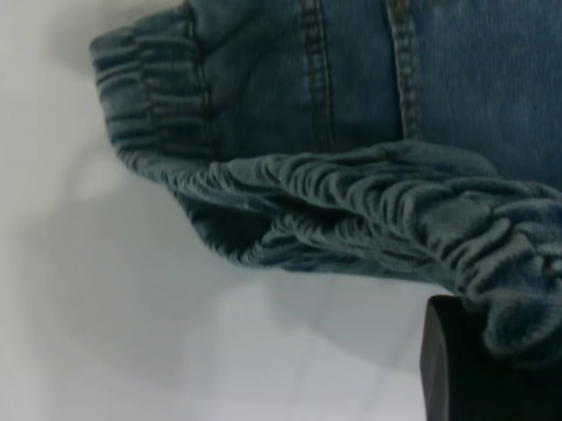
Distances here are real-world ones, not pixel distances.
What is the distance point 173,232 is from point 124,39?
85 mm

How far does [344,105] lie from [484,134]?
0.196 feet

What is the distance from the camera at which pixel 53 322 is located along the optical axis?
0.793 feet

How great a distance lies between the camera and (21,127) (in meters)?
0.225

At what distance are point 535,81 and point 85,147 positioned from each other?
0.627 feet

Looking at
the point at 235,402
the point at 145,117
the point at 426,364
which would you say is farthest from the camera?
the point at 235,402

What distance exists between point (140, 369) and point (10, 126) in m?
0.123

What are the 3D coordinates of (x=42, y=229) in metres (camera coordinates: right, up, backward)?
(-0.105, -0.005, -0.234)

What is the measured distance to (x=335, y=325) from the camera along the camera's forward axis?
0.275m

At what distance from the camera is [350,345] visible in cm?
27.9

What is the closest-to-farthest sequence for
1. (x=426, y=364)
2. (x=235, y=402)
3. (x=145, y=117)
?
1. (x=426, y=364)
2. (x=145, y=117)
3. (x=235, y=402)

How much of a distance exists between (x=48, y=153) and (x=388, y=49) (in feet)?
0.487

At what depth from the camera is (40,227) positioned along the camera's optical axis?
0.233 metres

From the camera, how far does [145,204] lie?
241 mm

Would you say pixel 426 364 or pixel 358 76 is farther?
pixel 358 76

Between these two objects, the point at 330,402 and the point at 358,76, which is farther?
the point at 330,402

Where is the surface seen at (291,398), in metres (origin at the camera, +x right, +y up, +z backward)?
(0.002, -0.094, -0.278)

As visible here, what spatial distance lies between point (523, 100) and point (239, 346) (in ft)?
0.560

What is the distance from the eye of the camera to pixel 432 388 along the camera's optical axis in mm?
118

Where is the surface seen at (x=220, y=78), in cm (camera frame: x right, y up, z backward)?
(-2.7, 5.7, -22.1)

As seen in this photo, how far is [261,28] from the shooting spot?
22.2cm

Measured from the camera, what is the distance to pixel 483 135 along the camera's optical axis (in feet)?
0.746

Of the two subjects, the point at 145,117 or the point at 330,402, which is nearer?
the point at 145,117
